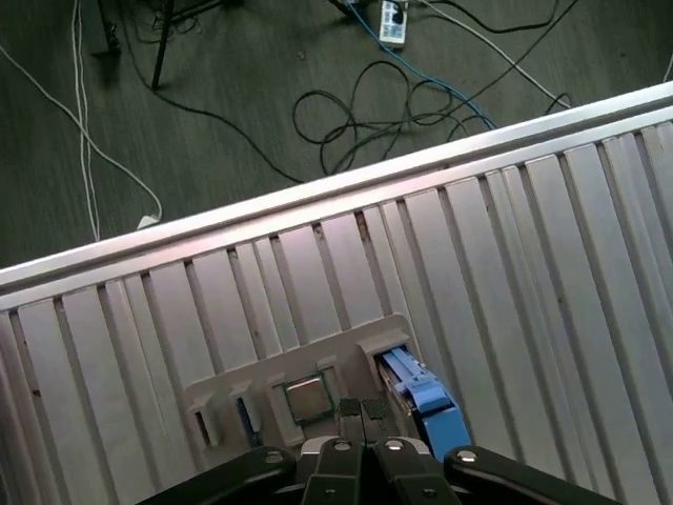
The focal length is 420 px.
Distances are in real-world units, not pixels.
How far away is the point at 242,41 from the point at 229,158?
1.155ft

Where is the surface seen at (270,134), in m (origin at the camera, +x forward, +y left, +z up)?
(1.223, 0.185, 0.361)

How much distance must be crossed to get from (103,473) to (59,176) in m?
1.10

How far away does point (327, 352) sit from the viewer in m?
0.37

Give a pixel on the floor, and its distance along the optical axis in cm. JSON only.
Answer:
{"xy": [400, 95], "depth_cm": 124.5}

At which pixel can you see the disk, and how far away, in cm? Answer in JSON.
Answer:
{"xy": [423, 395], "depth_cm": 22.0}

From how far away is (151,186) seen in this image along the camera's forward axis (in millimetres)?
1202

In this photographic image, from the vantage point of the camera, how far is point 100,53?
1.18m

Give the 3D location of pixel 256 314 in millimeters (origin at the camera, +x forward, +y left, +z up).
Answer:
(376, 70, -51)

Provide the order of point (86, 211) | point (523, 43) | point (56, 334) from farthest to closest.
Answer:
point (523, 43) > point (86, 211) > point (56, 334)

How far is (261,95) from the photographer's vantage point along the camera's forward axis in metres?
1.23

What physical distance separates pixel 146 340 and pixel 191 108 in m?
1.02

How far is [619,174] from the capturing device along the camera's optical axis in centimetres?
39.2

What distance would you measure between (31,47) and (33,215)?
19.17 inches

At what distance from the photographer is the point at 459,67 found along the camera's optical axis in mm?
1258

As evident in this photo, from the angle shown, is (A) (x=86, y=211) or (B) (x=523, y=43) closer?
(A) (x=86, y=211)

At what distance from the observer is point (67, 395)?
36.5 centimetres

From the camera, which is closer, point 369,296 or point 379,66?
point 369,296

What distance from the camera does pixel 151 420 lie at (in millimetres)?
368
